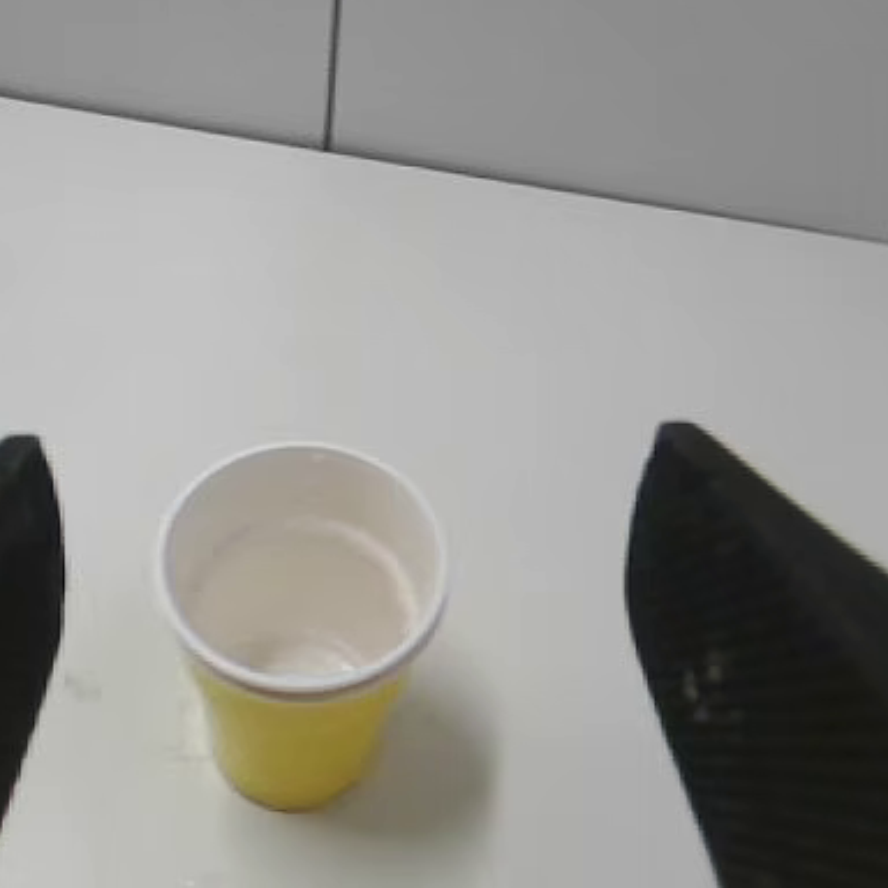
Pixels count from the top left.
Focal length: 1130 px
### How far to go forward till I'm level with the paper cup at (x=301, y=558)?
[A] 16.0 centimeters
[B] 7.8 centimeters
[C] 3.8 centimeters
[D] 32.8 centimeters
A

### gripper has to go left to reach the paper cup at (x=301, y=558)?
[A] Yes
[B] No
A

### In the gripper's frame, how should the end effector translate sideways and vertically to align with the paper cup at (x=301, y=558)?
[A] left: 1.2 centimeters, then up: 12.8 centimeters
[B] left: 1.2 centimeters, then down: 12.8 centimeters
B

